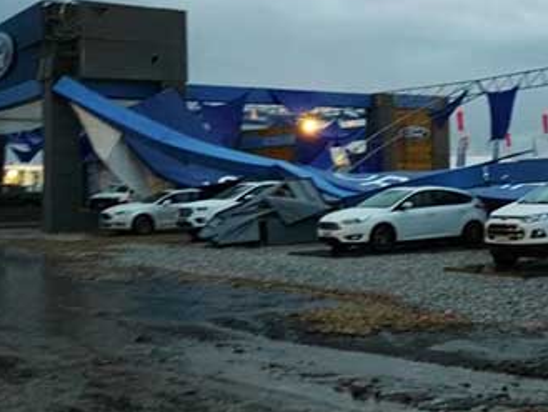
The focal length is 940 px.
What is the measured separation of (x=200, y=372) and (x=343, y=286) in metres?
7.07

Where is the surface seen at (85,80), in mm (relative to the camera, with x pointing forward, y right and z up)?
(35605, -6819, 4591)

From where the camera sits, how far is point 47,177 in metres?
36.5

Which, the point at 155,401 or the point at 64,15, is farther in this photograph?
the point at 64,15

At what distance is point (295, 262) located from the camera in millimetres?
20060

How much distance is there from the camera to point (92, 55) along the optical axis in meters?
35.4

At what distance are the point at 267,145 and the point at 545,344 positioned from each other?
124ft

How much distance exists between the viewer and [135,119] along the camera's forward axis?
1326 inches

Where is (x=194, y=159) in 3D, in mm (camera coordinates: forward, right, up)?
(32292, -2645, 1577)

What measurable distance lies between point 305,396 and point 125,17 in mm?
29757

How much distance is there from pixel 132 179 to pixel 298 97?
12.3 m

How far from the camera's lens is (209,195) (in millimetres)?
32743

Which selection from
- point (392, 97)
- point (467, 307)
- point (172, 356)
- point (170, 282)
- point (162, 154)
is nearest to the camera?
point (172, 356)

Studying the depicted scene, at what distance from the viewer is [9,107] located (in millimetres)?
41170

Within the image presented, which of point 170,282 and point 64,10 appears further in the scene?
point 64,10

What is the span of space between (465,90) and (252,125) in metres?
10.9

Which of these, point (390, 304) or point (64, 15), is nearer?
point (390, 304)

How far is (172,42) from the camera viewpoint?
1437 inches

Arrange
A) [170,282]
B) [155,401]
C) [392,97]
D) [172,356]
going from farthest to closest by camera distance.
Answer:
[392,97] → [170,282] → [172,356] → [155,401]

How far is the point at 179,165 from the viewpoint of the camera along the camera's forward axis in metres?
35.7

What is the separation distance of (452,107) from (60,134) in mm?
20538

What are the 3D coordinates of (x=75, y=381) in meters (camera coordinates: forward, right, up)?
(8.48, -1.69, -1.50)

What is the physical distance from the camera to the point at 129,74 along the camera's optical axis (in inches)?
1427
